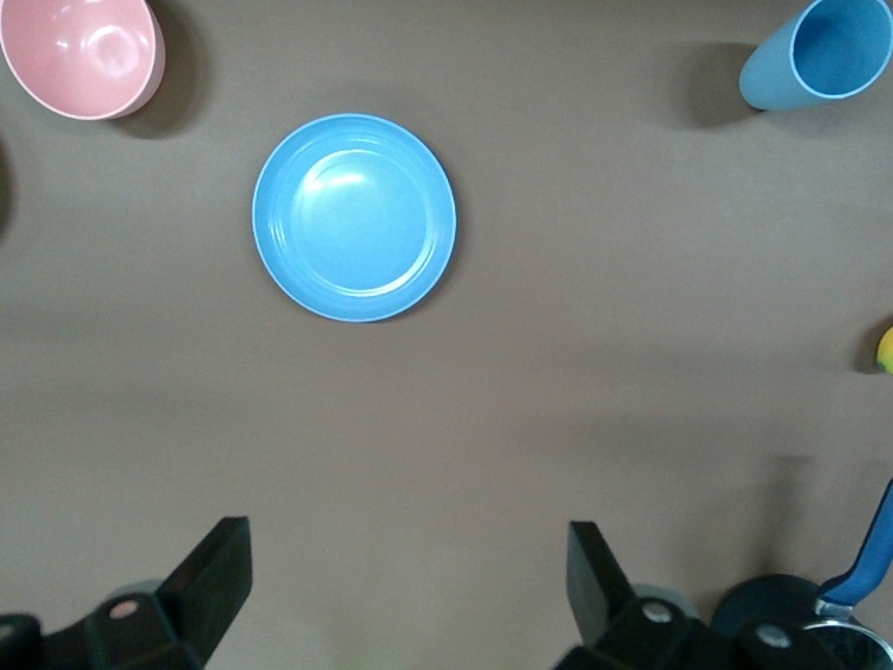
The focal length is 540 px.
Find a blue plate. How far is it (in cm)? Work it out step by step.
Pixel: (355, 205)
Edge pixels: (354, 115), (354, 321)
Size in the image = 321 − 115 = 206 px
Real size ≈ 19.9 cm
Distance from the camera = focal length × real size / size in the image = 540 × 19.9 / 206 = 52.2 cm
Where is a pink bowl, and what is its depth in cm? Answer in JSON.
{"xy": [88, 56], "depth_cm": 51.1}
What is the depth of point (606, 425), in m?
0.588
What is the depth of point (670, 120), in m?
0.523
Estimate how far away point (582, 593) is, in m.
0.131
